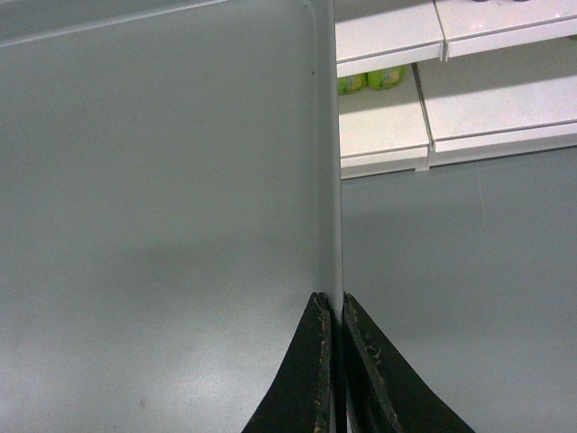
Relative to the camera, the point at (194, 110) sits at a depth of 14.4 centimetres.
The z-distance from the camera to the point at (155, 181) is 13.4 centimetres.
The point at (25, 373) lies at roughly 12.1 centimetres from the camera.
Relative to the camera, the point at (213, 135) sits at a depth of 13.7 centimetres.
